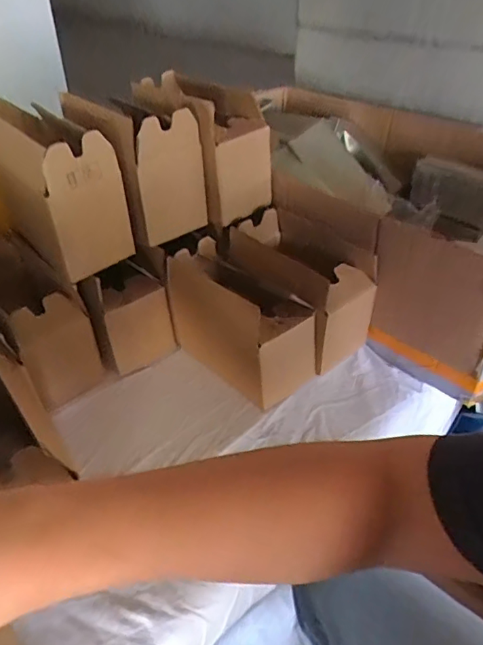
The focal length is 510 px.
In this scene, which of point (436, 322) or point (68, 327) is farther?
point (436, 322)

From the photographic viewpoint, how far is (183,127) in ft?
1.996

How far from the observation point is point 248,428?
2.056 feet

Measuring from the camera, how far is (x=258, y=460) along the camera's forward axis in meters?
0.295

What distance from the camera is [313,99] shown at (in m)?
1.053

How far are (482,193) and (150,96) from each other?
530 mm

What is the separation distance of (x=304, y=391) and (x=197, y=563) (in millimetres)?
410

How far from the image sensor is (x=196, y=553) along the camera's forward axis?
0.847ft

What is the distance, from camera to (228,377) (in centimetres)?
64.4

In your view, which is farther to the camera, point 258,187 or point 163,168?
point 258,187

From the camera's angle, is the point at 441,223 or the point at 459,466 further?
the point at 441,223

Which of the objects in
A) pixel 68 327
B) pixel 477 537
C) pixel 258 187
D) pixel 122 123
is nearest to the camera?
pixel 477 537

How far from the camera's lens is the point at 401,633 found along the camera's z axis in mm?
546

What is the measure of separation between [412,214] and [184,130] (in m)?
0.356

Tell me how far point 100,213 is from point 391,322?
0.495 meters

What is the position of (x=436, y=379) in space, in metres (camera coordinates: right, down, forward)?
(0.261, 0.077, 0.682)

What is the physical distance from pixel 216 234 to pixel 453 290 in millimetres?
354

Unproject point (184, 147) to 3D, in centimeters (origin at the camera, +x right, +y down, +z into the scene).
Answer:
(-7.3, -22.2, 64.5)

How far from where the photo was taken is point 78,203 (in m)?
0.554

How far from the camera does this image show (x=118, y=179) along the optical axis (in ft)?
1.901

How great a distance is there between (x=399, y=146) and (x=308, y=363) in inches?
26.66

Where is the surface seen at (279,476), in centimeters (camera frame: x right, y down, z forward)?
(2.1, 8.6, 28.2)

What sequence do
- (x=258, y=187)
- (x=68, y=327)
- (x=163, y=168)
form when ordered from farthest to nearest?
(x=258, y=187), (x=163, y=168), (x=68, y=327)
